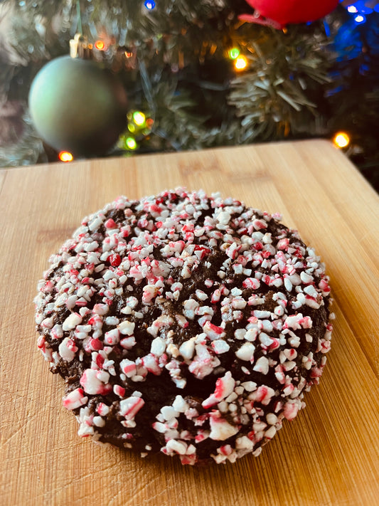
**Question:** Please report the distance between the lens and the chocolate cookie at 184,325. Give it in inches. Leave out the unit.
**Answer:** 9.6

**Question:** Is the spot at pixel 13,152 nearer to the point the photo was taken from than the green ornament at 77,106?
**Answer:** No

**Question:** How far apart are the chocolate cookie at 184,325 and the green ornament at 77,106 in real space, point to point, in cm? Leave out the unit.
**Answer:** 15.5

